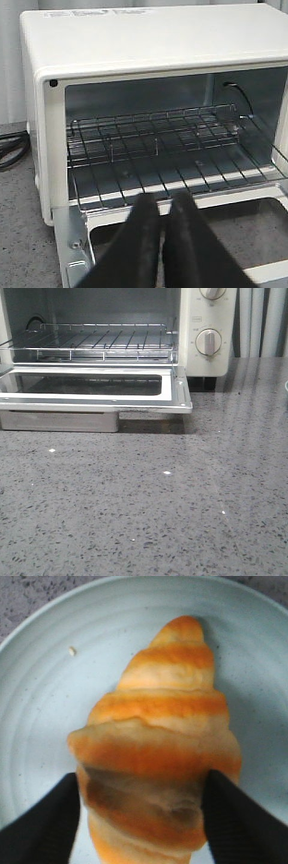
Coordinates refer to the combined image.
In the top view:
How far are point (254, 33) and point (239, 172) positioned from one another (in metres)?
0.17

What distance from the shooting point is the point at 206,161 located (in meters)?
0.59

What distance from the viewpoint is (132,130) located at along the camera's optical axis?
2.149 ft

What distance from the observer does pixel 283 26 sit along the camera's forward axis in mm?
567

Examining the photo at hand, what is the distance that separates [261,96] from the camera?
59.1 centimetres

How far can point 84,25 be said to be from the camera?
531 millimetres

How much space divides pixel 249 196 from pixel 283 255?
0.235ft

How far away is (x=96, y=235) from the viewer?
49.6cm

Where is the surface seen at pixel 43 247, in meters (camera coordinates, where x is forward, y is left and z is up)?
(0.515, 0.108, -0.111)

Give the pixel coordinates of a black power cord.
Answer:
[0,150]

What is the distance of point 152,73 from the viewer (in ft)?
1.46

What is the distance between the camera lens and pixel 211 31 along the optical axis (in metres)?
0.53

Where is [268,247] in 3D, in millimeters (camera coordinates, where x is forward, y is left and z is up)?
(525, -140, -116)

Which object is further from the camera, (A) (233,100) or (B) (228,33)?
(A) (233,100)

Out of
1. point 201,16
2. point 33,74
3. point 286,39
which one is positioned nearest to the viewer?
point 33,74

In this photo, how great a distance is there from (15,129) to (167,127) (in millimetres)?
238

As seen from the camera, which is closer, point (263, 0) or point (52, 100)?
point (52, 100)
